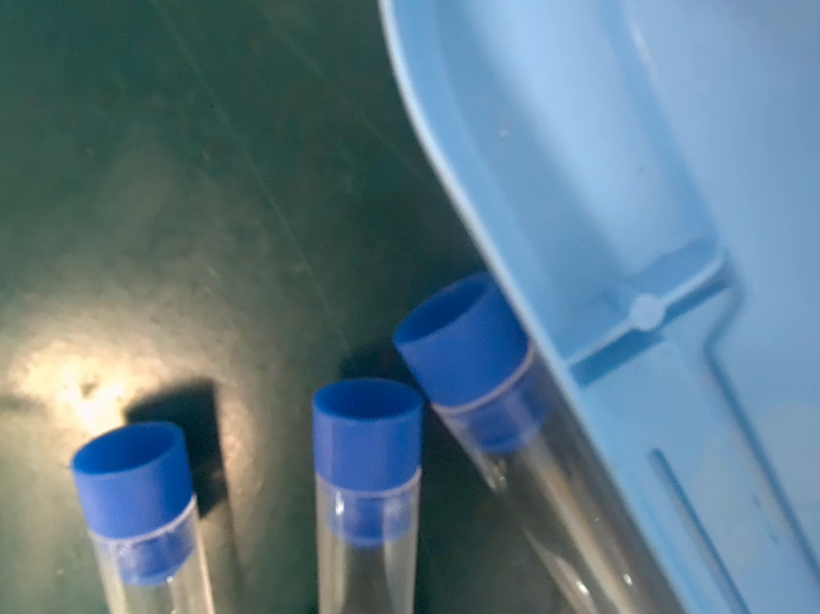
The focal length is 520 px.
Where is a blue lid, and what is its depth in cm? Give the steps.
Position in the image: (461, 342)
Endpoints: (414, 374), (512, 311)
Size in pixels = √((512 - 414)² + (374 - 311)²) = 117 px
Real size ≈ 1.5 cm
Distance from the camera = focal length × real size / size in pixels = 520 × 1.5 / 117 = 6.7 cm
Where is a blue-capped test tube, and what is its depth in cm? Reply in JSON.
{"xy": [130, 470], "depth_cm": 7.1}
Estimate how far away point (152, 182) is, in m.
0.07
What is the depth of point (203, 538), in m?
0.09
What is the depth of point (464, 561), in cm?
8.8
